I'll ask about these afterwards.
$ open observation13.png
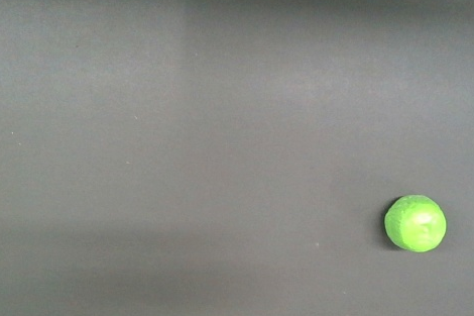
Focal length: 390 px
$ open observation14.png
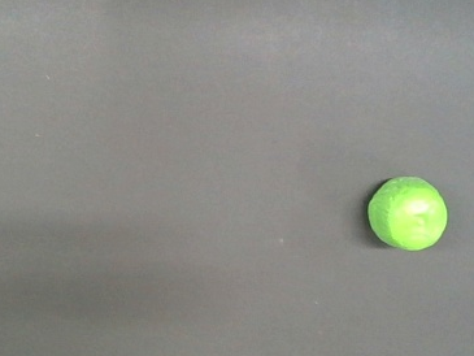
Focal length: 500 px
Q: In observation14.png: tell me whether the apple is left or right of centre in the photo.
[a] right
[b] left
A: [a]
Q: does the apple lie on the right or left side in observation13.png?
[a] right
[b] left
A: [a]
